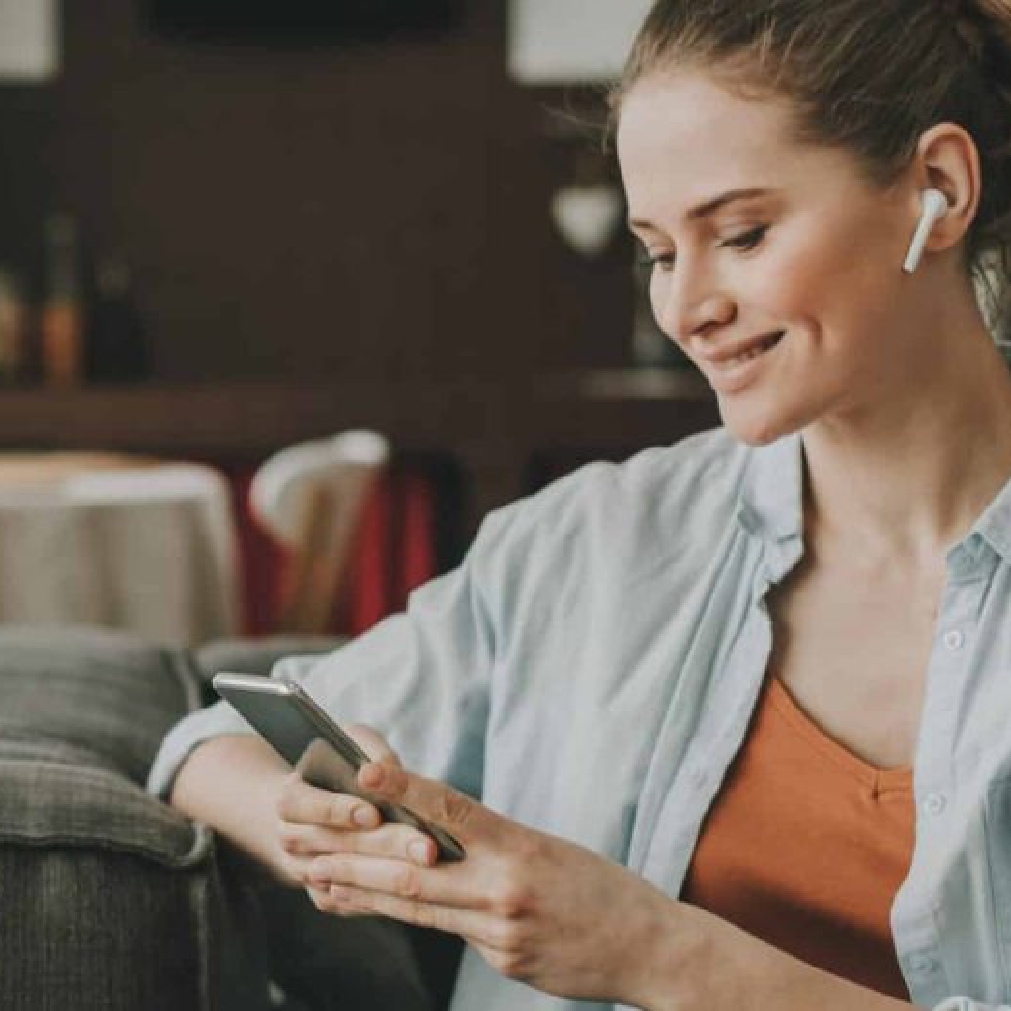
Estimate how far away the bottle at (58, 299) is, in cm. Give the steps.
Edge pixels: (62, 211), (62, 389)
Actual span ≈ 36.1 cm
Apparent span = 389 - 211 = 178 px
Focal length ≈ 2410 px
Distance = focal length × actual span / apparent span = 2410 × 36.1 / 178 = 488.8 cm
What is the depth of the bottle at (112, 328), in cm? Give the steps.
Edge pixels: (117, 256), (116, 384)
Actual span ≈ 26.6 cm
Apparent span = √((117 - 116)² + (384 - 256)²) = 128 px
Distance = focal length × actual span / apparent span = 2410 × 26.6 / 128 = 500.8 cm
